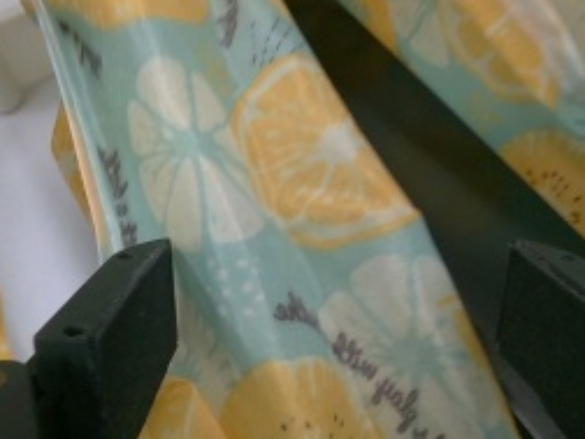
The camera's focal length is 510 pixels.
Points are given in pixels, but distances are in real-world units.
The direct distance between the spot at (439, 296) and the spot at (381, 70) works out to ten centimetres.
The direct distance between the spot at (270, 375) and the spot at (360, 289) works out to two centimetres.
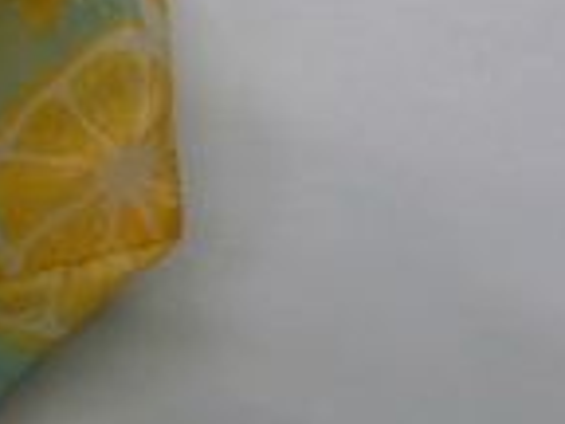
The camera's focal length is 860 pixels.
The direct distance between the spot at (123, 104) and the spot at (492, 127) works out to ten centimetres.
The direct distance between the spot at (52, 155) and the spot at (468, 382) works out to nine centimetres.
